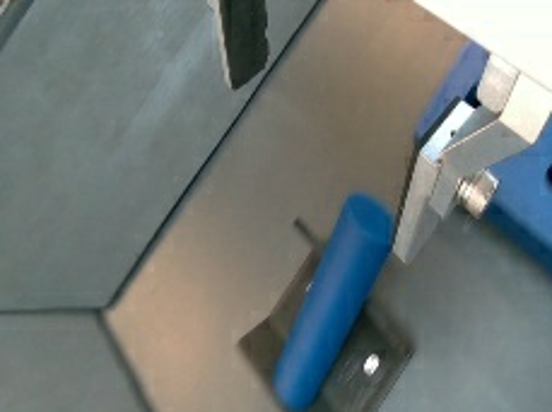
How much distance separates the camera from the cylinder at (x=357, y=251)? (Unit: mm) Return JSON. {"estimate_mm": 248}
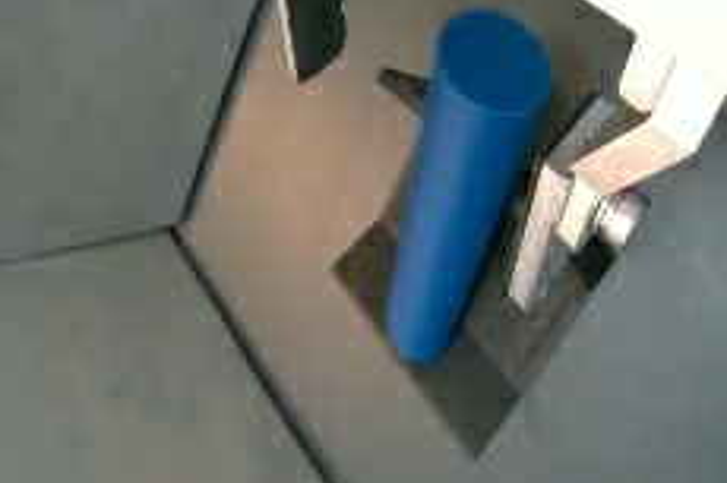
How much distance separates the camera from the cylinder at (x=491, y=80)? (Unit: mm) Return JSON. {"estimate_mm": 163}
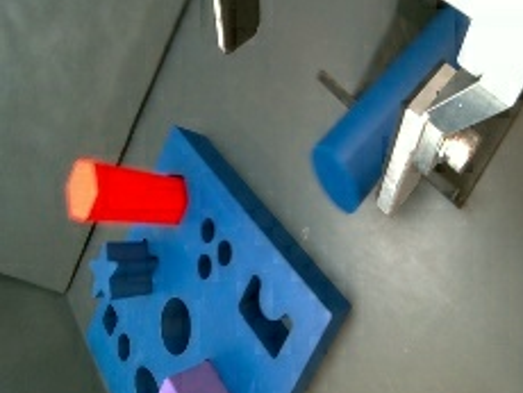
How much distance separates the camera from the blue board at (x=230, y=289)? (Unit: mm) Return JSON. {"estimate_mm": 329}
